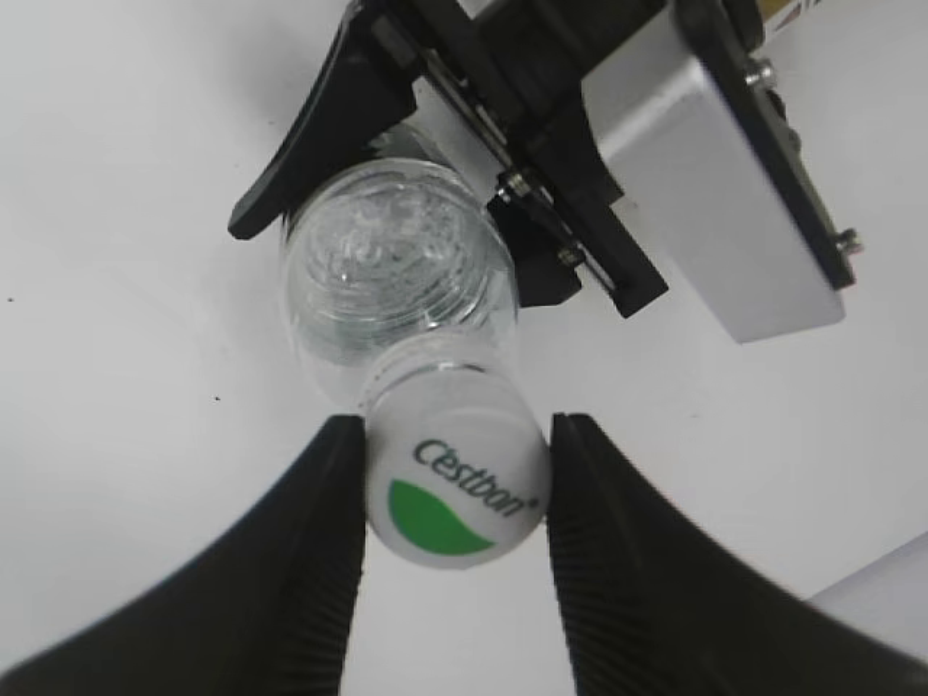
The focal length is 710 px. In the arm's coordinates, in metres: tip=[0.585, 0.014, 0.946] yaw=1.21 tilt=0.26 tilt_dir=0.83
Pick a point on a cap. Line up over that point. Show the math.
Cap: at (456, 486)
Spot straight below the gripper: (460, 470)
Error right in the picture ≈ -0.002 m
Error up in the picture ≈ -0.001 m
Picture right, in the arm's axes = (cos(yaw), sin(yaw)) = (cos(1.21), sin(1.21)) = (0.353, 0.936)
Picture up, in the arm's axes = (-sin(yaw), cos(yaw)) = (-0.936, 0.353)
Move = error right * picture right + error up * picture up = -0.002 * (0.353, 0.936) + (-0.001) * (-0.936, 0.353) = (0.000, -0.002) m
New position = tip + move = (0.585, 0.014) + (0.000, -0.002) = (0.585, 0.012) m
Length of the move = sqrt(0.000^2 + (-0.002)^2) = 0.002 m
Already lined up (within 0.02 m)? 0.002 < 0.02, so yes
